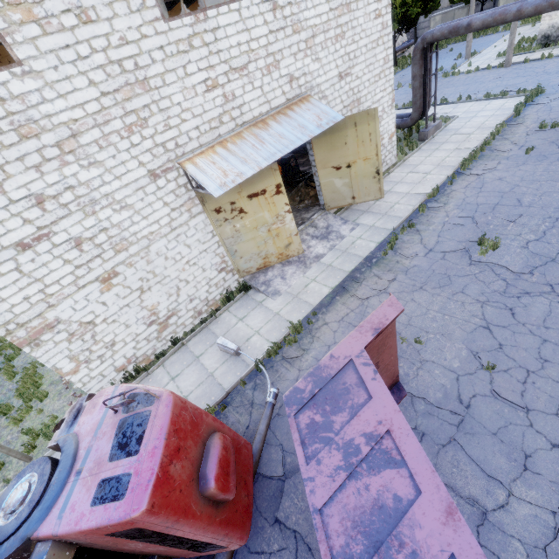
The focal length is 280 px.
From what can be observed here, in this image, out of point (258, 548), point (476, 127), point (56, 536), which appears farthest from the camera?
point (476, 127)

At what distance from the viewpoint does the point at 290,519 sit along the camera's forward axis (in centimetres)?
558

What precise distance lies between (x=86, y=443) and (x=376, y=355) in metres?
5.52

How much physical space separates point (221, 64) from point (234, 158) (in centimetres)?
280

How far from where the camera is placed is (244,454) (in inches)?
234

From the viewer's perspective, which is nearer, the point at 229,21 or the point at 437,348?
the point at 437,348

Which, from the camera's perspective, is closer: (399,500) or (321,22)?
(399,500)

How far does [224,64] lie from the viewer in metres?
8.63

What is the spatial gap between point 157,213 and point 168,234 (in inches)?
29.1

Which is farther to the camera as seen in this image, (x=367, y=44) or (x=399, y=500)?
(x=367, y=44)

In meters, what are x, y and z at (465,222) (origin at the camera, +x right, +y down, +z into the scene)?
(7.11, -2.18, 10.66)

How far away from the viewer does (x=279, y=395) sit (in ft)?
25.4

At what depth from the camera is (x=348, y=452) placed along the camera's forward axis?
3463 millimetres

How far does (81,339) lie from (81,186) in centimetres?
449

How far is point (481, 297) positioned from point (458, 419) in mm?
3857

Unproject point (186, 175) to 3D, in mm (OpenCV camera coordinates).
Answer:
(-2954, -3314, 8875)

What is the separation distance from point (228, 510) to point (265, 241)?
8246 mm

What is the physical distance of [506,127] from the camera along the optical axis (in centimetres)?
1552

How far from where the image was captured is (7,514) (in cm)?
463

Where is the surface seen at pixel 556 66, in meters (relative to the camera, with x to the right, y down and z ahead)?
(20.06, -15.39, 20.22)

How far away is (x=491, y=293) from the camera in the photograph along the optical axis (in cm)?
809

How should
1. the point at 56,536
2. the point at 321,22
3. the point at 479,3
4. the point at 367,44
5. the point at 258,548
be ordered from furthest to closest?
the point at 479,3, the point at 367,44, the point at 321,22, the point at 258,548, the point at 56,536

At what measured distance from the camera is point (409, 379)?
695 centimetres
